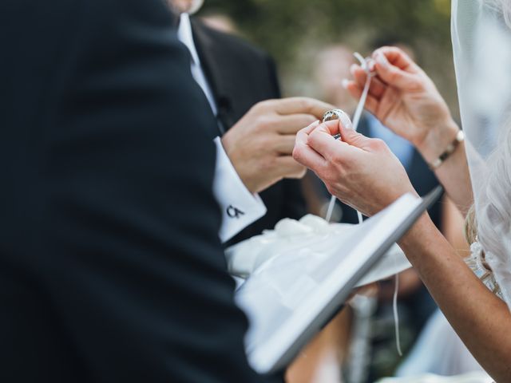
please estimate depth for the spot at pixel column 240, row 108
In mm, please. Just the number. 1374
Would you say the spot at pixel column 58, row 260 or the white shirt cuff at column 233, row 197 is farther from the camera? white shirt cuff at column 233, row 197
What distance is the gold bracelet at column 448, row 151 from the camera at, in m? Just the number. 1.247
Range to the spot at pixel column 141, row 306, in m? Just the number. 0.744
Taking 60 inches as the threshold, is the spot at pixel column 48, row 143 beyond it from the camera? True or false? false
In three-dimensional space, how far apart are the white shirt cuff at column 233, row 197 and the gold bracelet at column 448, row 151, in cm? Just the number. 26.3
